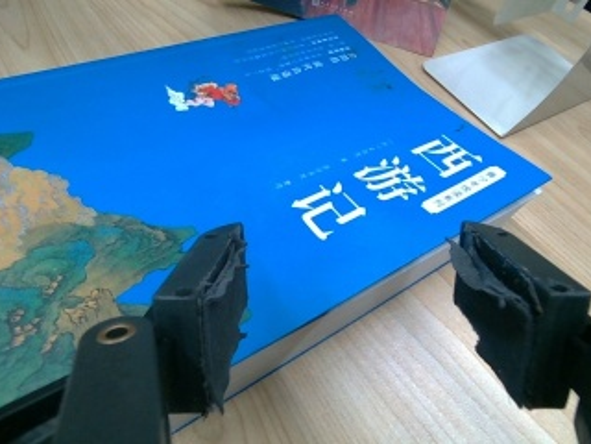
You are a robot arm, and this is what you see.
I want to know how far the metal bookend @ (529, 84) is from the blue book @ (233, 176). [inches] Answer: 10.0 inches
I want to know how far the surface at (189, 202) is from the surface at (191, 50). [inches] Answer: 4.1 inches
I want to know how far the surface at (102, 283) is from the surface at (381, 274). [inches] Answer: 3.6 inches
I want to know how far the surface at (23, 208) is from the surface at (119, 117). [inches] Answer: 2.2 inches
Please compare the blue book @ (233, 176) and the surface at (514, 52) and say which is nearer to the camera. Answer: The blue book @ (233, 176)
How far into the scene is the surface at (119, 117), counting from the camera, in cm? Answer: 17.9 centimetres
